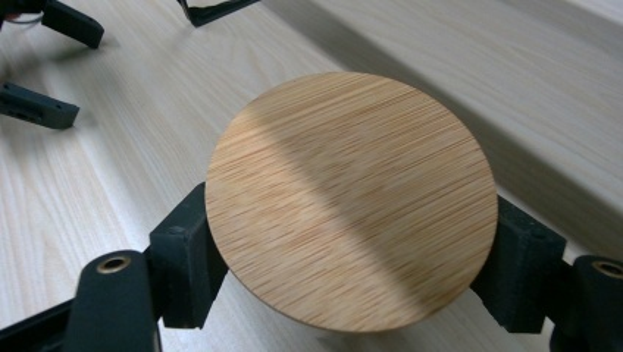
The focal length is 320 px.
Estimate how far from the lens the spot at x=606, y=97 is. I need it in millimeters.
236 millimeters

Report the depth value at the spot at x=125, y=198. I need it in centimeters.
20.1 centimeters

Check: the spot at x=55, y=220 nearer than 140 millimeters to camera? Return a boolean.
false

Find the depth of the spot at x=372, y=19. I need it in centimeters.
29.3 centimeters

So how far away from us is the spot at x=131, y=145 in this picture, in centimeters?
22.3 centimeters

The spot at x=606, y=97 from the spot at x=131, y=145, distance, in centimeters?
34.7 centimeters

